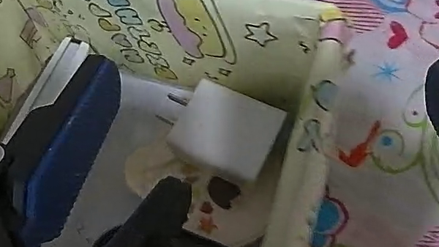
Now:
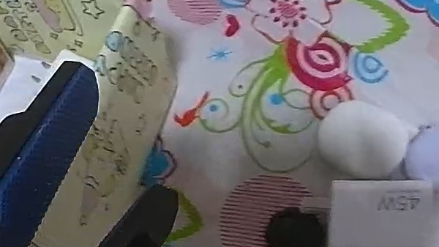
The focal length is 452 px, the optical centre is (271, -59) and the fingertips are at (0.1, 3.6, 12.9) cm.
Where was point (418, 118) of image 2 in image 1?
out of view
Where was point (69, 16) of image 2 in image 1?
[219, 40]
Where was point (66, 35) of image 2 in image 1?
[207, 61]
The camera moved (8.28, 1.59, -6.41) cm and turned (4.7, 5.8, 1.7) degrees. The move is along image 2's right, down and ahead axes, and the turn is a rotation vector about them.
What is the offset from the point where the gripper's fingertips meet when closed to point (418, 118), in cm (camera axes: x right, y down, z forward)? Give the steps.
Same point in image 1: out of view, so can't triangulate
Depth by eye: about 27.0 cm
Right of the camera: about 9.7 cm
Down from the camera: about 11.7 cm
Offset = (right, down, depth) - fingertips = (9.7, 11.7, 27.0) - (0.1, 3.6, 12.9) = (9.6, 8.1, 14.1) cm
Between the fingers? no
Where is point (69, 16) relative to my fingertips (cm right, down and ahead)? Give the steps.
Same point in image 1: (219, 40)
Lens distortion: too large to triangulate
Depth by eye: about 25.6 cm
Right of the camera: about -12.5 cm
Down from the camera: about 4.6 cm
Offset = (right, down, depth) - fingertips = (-12.5, 4.6, 25.6) - (0.1, 3.6, 12.9) = (-12.6, 1.0, 12.7) cm
Between the fingers? no
